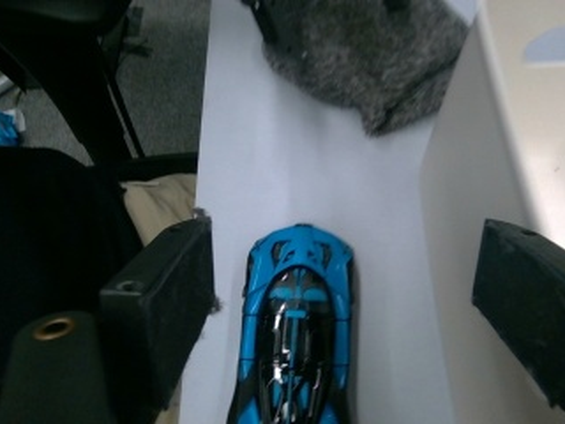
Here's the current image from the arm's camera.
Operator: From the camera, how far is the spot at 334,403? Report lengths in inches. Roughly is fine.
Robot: ~8 inches.
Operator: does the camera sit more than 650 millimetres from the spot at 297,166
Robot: No.
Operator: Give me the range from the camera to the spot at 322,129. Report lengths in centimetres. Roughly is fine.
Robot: ~30 centimetres.
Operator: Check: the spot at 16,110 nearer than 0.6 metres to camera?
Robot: No.
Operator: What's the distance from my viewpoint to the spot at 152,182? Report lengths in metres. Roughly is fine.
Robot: ~0.42 metres.
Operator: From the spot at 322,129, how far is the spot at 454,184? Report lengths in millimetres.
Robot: ~130 millimetres.
